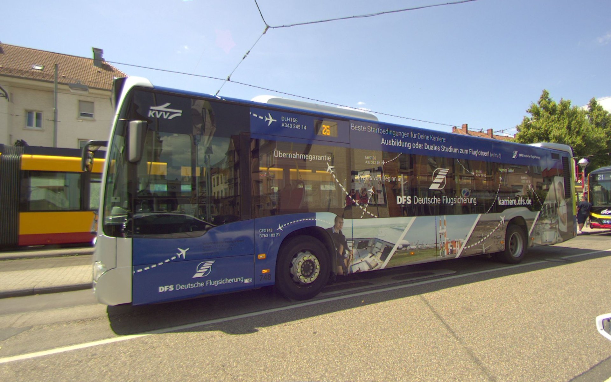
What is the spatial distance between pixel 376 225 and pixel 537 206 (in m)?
5.62

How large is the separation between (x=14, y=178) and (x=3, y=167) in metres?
0.44

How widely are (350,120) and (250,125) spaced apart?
1.78m

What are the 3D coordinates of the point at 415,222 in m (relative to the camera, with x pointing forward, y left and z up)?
(5.96, -2.04, -0.54)

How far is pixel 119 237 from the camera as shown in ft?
11.5

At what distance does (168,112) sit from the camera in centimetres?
386

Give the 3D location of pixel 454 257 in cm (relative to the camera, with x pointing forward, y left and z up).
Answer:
(803, -375, -158)

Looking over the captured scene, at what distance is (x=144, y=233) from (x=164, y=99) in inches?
61.2

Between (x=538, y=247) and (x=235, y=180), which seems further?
(x=538, y=247)

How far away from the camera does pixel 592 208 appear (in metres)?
14.9

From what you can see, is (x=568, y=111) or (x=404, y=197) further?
(x=568, y=111)

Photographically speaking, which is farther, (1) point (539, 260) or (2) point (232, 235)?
(1) point (539, 260)

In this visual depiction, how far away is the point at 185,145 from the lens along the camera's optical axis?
4084mm

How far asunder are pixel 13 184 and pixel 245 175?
9658mm

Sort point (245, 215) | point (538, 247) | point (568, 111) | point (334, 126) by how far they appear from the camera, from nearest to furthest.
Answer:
point (245, 215), point (334, 126), point (538, 247), point (568, 111)

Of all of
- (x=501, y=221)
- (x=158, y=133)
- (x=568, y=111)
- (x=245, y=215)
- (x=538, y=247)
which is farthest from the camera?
(x=568, y=111)

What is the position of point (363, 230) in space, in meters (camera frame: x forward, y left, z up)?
(5.32, -0.95, -0.61)

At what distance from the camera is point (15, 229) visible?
9.47 meters

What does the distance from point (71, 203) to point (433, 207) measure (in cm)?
1312

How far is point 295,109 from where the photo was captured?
4704 mm

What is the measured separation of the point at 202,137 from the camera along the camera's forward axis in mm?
4158

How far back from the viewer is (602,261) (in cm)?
741

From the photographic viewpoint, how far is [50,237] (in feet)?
32.5
